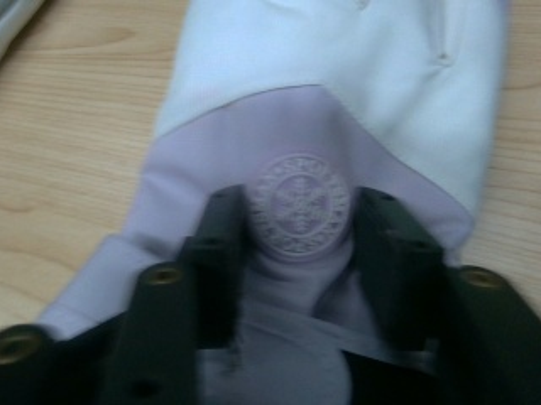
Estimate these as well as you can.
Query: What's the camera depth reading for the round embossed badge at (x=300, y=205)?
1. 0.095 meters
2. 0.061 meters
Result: 1
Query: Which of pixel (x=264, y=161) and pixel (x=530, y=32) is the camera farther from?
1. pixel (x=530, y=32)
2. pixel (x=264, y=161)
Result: 1
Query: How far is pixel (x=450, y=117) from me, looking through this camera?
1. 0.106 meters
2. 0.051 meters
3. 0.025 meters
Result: 1
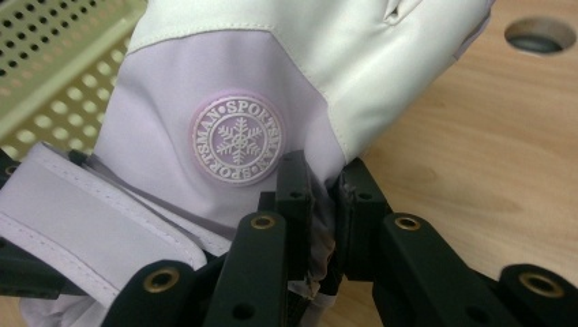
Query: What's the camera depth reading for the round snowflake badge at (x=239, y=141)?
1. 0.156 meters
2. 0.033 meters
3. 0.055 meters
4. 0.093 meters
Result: 4
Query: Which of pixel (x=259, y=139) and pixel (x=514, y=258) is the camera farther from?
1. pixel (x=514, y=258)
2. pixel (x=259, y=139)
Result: 1
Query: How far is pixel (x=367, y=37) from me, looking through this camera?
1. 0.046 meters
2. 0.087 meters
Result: 2
